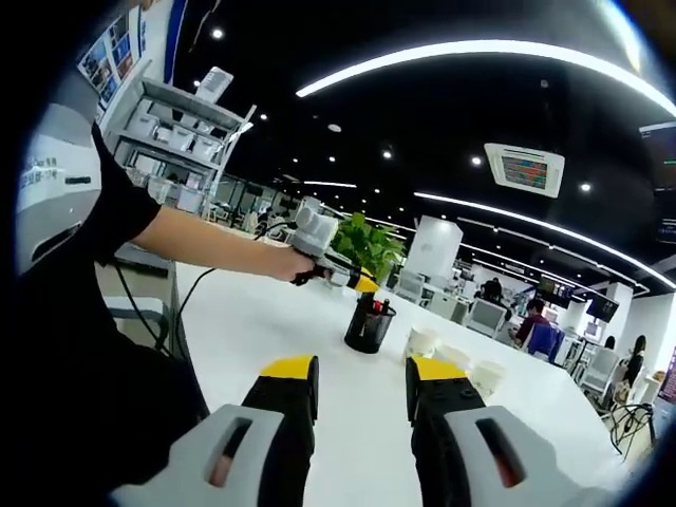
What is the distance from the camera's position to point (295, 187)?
5010mm

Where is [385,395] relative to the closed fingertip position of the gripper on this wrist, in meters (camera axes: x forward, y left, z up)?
(0.176, -0.038, -0.163)

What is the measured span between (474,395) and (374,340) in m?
0.389

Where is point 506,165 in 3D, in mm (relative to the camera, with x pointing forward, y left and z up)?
(2028, -1819, 1115)

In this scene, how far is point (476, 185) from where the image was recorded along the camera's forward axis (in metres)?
3.363

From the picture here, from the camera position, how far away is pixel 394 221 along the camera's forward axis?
16.741 feet

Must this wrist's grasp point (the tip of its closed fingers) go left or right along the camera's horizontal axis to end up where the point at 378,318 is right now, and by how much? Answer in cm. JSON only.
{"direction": "right", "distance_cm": 3.7}

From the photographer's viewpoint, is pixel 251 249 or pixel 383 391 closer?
pixel 383 391

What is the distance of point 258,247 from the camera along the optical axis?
0.380m

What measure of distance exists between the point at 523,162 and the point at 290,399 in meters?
2.809

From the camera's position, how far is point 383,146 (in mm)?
3440

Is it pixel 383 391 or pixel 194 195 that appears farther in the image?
pixel 194 195

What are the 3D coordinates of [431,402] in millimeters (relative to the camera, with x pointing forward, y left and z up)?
(65, -28, -53)

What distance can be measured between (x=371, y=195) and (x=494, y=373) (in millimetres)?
4874

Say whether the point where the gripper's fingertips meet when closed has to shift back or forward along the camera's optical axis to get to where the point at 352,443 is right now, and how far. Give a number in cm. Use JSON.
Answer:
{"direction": "forward", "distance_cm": 5.5}

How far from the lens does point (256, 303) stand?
1.541ft

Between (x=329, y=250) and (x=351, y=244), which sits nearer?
(x=329, y=250)

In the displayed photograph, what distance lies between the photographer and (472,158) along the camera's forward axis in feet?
8.918

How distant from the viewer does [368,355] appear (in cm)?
43.5

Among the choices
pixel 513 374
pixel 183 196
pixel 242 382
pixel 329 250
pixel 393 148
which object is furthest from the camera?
pixel 393 148

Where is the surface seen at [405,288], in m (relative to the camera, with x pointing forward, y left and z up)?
(3.539, -0.830, -0.495)

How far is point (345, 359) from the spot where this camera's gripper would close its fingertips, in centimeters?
29.0

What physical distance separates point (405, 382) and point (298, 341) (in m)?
0.215

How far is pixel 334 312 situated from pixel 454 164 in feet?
11.166

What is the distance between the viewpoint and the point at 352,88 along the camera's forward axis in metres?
2.204

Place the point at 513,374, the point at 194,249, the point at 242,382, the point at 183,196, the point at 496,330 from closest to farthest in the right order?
the point at 242,382 → the point at 194,249 → the point at 513,374 → the point at 183,196 → the point at 496,330

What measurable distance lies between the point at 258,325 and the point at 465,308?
342.5cm
